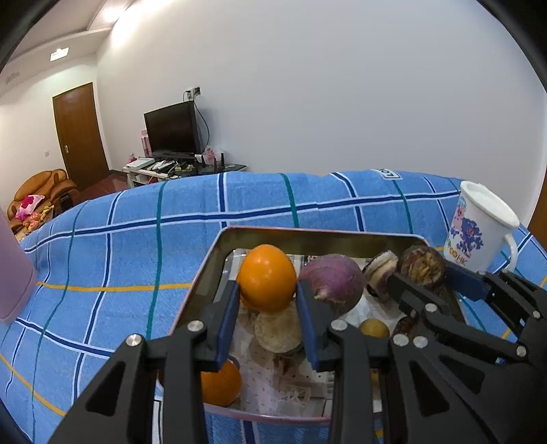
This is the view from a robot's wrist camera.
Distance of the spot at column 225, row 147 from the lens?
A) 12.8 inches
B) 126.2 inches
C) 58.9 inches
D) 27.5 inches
C)
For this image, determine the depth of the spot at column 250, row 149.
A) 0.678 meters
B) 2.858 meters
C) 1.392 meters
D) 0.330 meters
C)
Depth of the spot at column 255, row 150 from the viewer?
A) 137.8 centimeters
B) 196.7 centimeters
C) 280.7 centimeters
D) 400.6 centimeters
A)
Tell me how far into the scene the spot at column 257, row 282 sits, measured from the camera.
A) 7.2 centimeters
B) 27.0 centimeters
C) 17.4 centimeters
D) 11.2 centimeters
D)
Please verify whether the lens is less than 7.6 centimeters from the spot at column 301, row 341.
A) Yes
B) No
B)
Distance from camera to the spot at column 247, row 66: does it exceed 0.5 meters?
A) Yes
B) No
A)
